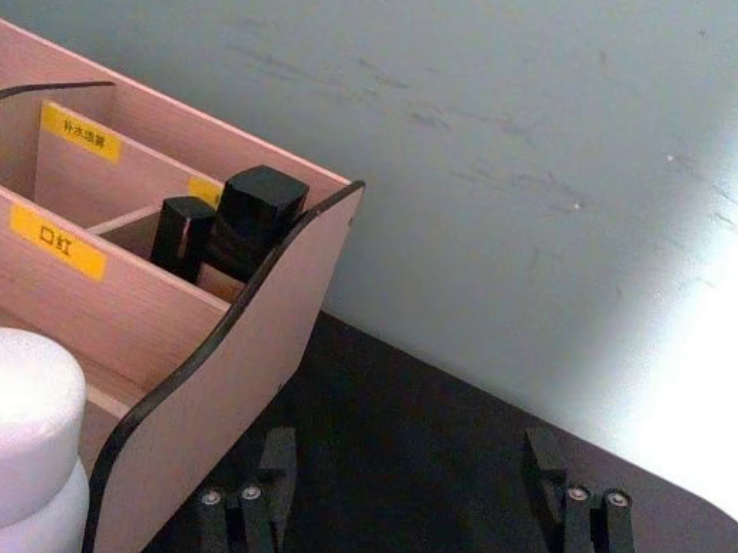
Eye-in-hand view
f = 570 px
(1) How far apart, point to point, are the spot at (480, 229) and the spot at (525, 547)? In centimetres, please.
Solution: about 20.6 cm
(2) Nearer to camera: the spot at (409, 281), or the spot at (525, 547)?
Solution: the spot at (525, 547)
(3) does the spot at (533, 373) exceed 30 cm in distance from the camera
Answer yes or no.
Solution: yes
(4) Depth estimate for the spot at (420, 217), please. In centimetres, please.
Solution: about 41.3 cm
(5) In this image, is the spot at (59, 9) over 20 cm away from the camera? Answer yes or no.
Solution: yes
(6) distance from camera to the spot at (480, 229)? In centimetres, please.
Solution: about 40.3 cm
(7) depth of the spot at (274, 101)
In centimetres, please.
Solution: about 41.5 cm
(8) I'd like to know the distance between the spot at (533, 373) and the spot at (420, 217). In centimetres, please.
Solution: about 14.9 cm
